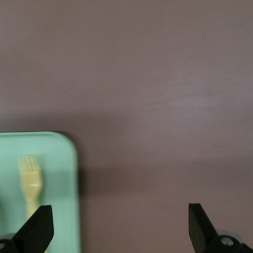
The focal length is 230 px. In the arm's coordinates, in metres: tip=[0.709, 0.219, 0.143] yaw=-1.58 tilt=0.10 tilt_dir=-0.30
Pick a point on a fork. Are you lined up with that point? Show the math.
Fork: at (30, 181)
Spot straight below the gripper: (124, 166)
Offset right in the image ≈ -0.121 m
Offset up in the image ≈ -0.016 m
Image right, in the arm's axes = (cos(yaw), sin(yaw)) = (cos(-1.58), sin(-1.58)) = (-0.009, -1.000)
Image up, in the arm's axes = (-sin(yaw), cos(yaw)) = (1.000, -0.009)
Move = offset right × image right + offset up × image up = -0.121 × (-0.009, -1.000) + (-0.016) × (1.000, -0.009) = (-0.015, 0.121) m
New position = tip + move = (0.709, 0.219) + (-0.015, 0.121) = (0.694, 0.340) m
Length of the move = √((-0.015)² + 0.121²) = 0.122 m
Lined up (within 0.02 m)? 0.122 ≥ 0.02, so no
